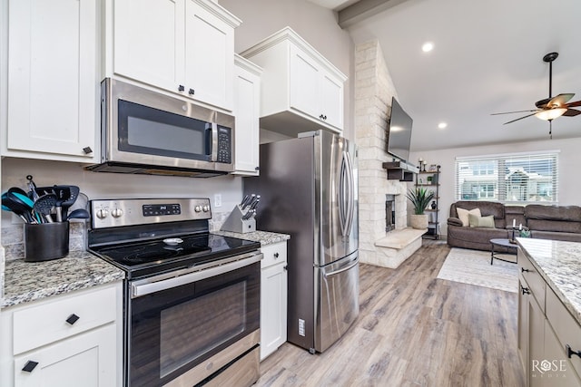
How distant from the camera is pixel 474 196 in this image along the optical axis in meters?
6.82

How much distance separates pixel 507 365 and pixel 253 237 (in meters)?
2.01

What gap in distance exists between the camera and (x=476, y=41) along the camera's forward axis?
398cm

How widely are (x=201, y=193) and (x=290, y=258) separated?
87 centimetres

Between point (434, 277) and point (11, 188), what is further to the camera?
point (434, 277)

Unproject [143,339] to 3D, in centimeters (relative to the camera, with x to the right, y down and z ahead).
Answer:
(-62, 61, 109)

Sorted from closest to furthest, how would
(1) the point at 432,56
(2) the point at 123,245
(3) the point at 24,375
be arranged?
(3) the point at 24,375
(2) the point at 123,245
(1) the point at 432,56

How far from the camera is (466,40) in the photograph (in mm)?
4000

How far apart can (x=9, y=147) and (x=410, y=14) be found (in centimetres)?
473

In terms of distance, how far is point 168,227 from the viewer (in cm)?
177

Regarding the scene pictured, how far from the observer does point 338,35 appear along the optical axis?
409cm

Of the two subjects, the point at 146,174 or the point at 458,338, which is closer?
the point at 146,174

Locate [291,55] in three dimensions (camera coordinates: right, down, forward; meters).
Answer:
(0.01, -1.14, 2.14)

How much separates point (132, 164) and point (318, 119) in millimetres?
1619

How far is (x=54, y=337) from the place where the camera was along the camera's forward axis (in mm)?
907

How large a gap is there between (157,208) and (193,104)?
720 mm

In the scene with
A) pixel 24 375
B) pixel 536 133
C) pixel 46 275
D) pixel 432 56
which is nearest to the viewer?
pixel 24 375

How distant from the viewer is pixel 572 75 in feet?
13.9

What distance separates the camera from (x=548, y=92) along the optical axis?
4555 millimetres

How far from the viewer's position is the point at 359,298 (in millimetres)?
2979

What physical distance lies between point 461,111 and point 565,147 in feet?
8.60

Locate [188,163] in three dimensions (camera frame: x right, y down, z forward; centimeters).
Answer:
(-61, -18, 155)

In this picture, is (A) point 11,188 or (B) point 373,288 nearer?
(A) point 11,188
